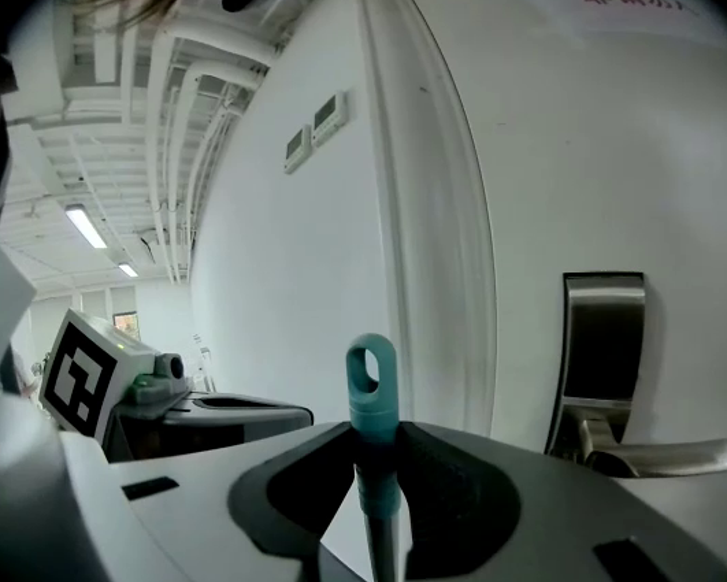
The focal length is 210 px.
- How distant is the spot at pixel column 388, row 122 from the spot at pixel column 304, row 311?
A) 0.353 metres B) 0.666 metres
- A)
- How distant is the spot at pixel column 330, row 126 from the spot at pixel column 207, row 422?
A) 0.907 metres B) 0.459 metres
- B)
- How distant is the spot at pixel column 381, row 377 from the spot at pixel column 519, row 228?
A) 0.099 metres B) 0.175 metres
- B)
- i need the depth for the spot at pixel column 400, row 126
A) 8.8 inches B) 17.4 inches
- A)
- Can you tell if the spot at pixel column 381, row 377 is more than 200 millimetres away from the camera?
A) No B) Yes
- A)
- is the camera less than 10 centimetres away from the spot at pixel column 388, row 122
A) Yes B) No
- B)
